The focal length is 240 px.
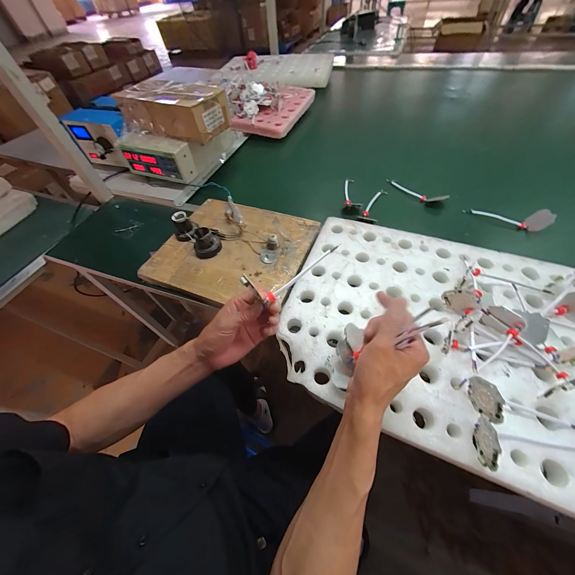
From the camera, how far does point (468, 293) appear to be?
0.366 m

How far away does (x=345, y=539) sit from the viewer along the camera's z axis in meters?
0.240

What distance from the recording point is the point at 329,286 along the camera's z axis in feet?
1.462

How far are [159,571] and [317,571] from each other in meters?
0.161

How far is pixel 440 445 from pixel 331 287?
26.7 centimetres

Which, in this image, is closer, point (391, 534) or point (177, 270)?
point (177, 270)

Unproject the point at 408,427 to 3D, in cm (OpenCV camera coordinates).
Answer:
(15.8, 18.2, 31.4)

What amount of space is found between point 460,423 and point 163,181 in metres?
0.843

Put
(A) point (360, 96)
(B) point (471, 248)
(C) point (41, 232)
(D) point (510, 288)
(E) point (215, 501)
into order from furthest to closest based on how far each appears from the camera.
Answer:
(A) point (360, 96)
(C) point (41, 232)
(B) point (471, 248)
(D) point (510, 288)
(E) point (215, 501)

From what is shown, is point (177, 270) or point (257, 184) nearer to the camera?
point (177, 270)

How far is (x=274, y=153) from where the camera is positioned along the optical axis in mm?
858

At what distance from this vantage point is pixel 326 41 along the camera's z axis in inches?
65.19

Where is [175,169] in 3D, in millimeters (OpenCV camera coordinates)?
(-299, -314, 644)

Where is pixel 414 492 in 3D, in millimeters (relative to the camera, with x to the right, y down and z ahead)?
(426, 692, 812)

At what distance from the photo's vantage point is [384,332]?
272 mm

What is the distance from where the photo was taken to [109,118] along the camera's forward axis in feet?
2.200

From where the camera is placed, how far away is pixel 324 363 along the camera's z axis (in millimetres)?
368

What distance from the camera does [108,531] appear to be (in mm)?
246

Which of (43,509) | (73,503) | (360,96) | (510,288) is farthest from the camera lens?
(360,96)

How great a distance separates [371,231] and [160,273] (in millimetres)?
463

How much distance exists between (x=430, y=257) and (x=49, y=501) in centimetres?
60.7

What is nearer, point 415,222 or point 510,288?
point 510,288

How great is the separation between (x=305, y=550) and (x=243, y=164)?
959 mm
